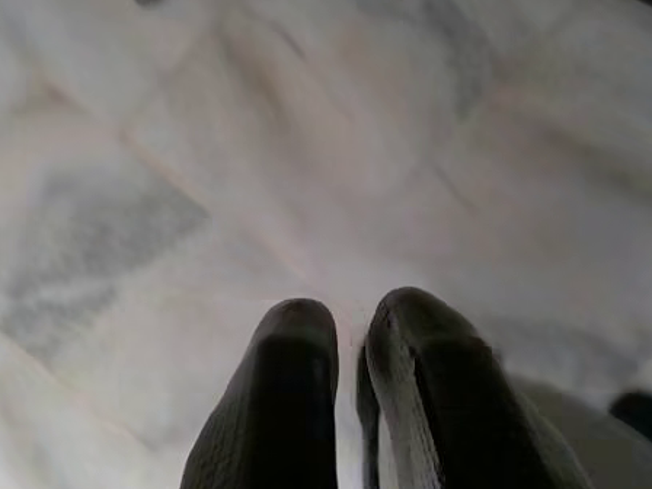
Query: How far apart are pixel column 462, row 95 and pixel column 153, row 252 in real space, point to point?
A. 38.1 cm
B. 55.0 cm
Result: A
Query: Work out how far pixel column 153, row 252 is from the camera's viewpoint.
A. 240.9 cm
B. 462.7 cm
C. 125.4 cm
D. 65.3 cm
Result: D
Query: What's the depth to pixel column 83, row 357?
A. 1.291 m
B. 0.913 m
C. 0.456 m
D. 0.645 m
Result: D
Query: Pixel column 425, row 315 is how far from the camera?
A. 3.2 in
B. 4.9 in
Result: A
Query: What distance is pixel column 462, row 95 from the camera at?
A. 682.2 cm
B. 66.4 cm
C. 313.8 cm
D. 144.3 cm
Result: B
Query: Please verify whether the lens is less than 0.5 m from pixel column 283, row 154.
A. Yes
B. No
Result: B
